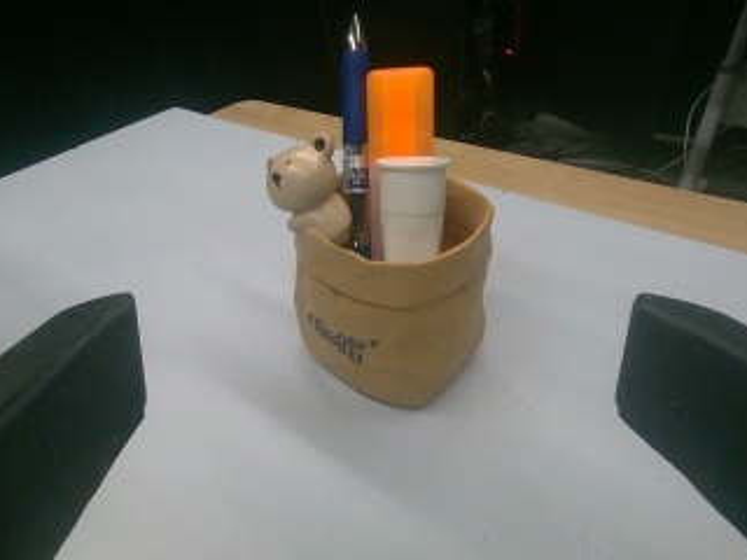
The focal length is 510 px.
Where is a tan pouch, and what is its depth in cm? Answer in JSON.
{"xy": [391, 316], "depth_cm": 18.3}
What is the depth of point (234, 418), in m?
0.221
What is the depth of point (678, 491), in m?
0.176
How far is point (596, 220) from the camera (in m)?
0.313
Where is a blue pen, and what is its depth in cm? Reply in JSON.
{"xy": [355, 54], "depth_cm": 20.9}
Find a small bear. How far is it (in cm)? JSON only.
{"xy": [302, 173], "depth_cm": 18.1}
